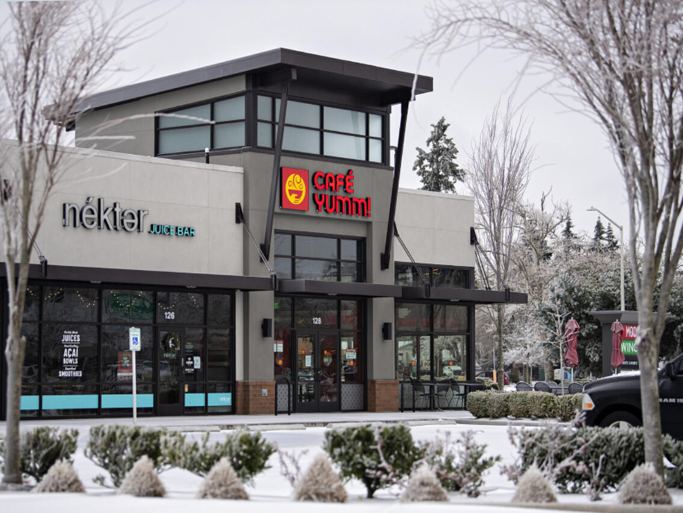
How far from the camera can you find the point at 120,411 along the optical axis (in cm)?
2593

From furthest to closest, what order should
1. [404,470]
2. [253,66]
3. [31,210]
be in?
[253,66]
[31,210]
[404,470]

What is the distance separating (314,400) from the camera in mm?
30133

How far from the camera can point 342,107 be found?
30.9 metres

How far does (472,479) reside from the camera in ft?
36.8

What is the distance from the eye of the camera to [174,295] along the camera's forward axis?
90.0 feet

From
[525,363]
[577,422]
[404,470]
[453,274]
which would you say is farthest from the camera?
[525,363]

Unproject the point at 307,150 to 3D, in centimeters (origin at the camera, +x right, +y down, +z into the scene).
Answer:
(-106, -328, 3001)

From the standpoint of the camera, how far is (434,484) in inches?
413

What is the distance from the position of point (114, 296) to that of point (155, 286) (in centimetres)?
121

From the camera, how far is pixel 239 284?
27.0 meters

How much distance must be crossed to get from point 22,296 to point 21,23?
11.1 ft

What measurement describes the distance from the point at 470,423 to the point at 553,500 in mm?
16798

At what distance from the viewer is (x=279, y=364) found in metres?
29.5

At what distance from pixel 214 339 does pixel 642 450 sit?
59.0 feet

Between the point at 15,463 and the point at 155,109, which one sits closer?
the point at 15,463

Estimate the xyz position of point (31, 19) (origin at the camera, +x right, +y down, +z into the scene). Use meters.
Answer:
(-3.85, -2.94, 11.97)

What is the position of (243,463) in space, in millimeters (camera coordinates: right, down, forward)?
(-1135, 2389, 11183)

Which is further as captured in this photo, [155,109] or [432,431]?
[155,109]

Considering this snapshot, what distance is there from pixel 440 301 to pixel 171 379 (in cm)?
1051

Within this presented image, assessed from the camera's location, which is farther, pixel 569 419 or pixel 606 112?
pixel 569 419

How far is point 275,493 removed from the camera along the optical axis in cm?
1178

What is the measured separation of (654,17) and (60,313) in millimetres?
18477
